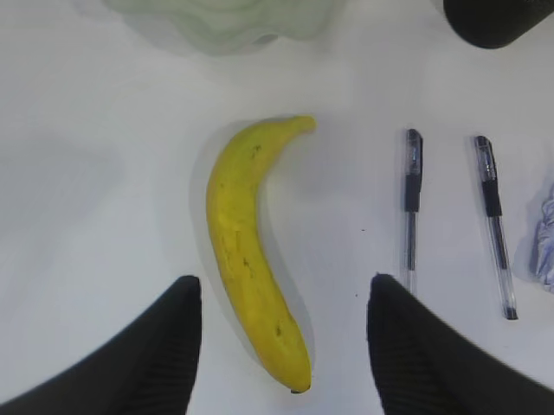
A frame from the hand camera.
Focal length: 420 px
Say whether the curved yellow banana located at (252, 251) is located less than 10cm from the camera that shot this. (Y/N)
N.
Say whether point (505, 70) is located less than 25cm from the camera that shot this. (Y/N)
N.
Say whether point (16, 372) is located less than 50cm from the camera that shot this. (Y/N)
Y.
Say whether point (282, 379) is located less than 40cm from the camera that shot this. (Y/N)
Y.
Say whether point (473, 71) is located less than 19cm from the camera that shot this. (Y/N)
N.
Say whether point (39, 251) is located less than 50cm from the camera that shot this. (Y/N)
Y.
